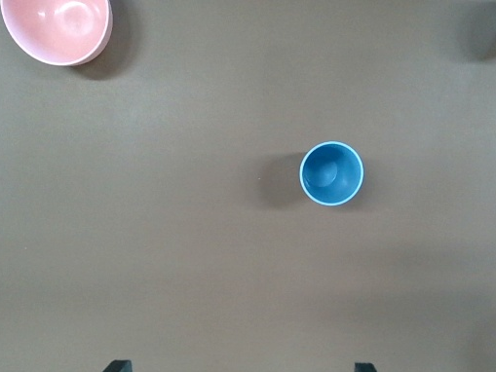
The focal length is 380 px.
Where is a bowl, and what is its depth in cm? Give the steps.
Position in the image: (64, 33)
Endpoints: (10, 33), (110, 33)
Size in the image = 110 − 10 = 100 px
Actual size ≈ 12.6 cm
Distance = focal length × actual size ÷ size in the image = 380 × 12.6 ÷ 100 = 47.9 cm
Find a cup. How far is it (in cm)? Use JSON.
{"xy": [330, 169], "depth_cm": 55.9}
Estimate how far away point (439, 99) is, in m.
0.544
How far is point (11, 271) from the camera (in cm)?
60.3
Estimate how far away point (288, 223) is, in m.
0.585
